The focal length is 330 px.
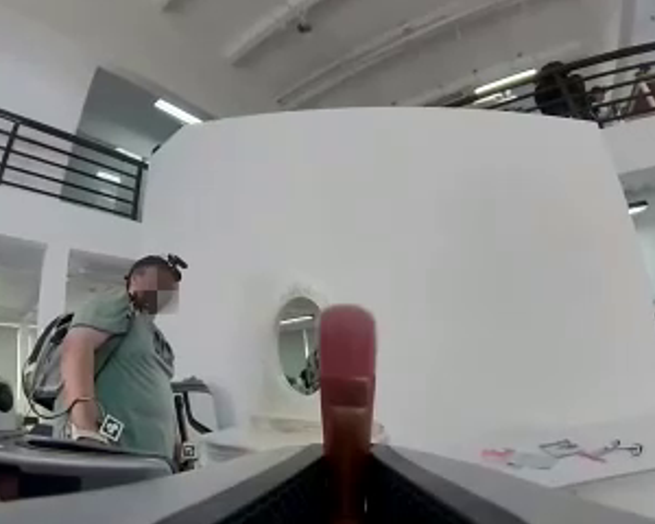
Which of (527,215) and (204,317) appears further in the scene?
(204,317)

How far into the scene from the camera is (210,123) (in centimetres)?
307.5

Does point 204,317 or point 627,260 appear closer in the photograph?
point 627,260

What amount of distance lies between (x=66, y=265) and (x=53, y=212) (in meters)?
0.549

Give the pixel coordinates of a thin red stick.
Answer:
[346,391]

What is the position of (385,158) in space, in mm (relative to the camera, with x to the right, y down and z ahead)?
(317, -586, 1804)

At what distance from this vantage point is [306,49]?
211.85 inches

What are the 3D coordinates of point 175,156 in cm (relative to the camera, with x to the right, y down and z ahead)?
(-163.4, -115.4, 338.7)

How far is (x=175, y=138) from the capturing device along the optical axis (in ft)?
11.469

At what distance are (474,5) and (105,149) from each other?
5580 mm

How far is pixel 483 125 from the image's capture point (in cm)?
149.7

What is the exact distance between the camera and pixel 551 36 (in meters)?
4.480

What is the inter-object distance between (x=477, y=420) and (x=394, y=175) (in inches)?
50.95

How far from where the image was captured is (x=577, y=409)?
101.6 cm

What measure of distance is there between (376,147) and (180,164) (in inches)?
91.25

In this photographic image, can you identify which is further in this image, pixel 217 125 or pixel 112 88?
pixel 112 88

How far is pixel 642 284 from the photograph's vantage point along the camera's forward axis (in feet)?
3.169

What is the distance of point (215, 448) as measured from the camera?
155.6cm
